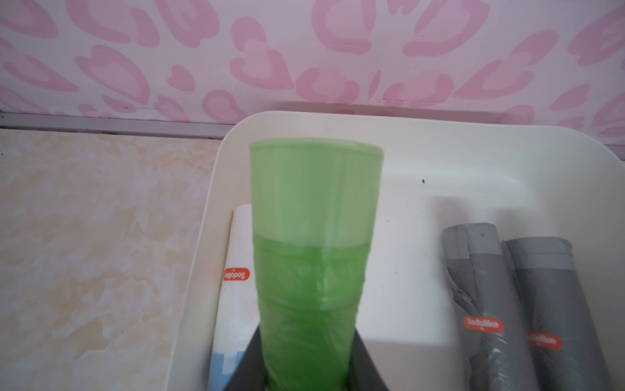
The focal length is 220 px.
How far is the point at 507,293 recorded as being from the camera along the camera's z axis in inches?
7.28

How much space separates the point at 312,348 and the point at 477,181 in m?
0.293

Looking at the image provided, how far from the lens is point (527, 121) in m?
0.277

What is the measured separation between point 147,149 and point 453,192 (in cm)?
38.3

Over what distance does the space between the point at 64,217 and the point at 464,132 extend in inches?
17.46

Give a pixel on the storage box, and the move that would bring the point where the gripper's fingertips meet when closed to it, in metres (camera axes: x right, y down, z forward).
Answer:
(422, 124), offset (0.116, -0.116, 0.121)

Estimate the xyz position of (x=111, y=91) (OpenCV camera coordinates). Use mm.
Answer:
(-249, -125, 280)

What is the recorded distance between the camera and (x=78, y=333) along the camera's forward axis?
0.211 meters

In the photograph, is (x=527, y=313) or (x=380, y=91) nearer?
(x=527, y=313)

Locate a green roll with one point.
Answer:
(314, 237)

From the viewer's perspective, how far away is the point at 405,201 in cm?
25.4

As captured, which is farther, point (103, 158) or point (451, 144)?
point (103, 158)

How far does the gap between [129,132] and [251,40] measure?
0.211 meters

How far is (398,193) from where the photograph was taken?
0.257 m

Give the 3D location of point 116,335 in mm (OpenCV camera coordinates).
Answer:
(-182, 127, 210)

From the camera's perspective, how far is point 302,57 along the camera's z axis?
0.224 m

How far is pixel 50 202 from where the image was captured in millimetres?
256

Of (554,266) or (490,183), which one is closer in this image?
(554,266)

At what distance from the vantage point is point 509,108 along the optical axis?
262 millimetres
